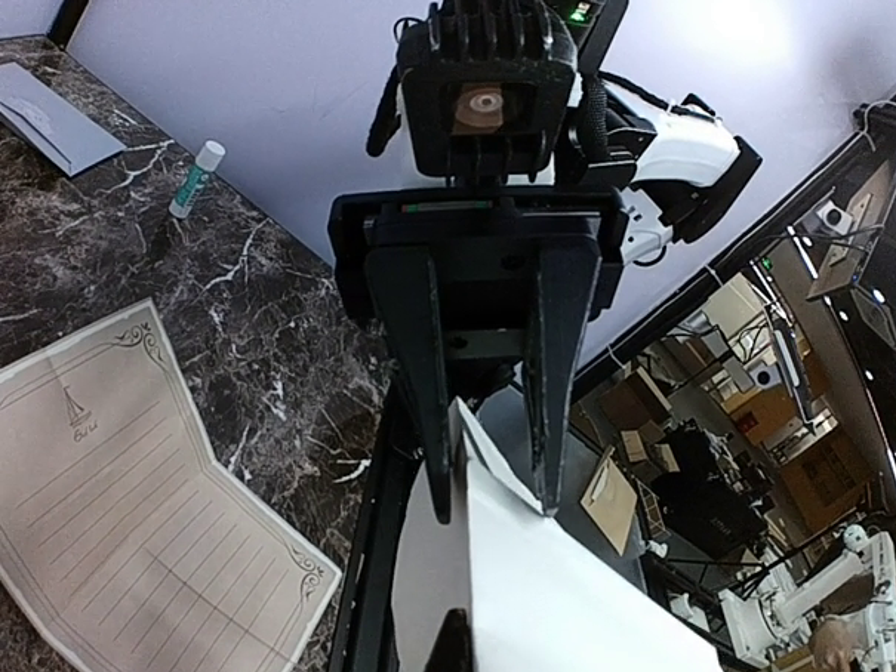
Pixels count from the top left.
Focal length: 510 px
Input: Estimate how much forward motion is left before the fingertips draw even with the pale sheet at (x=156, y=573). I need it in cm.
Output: 11.3 centimeters
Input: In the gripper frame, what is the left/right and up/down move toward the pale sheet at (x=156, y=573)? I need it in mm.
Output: Left: 189 millimeters and down: 136 millimeters
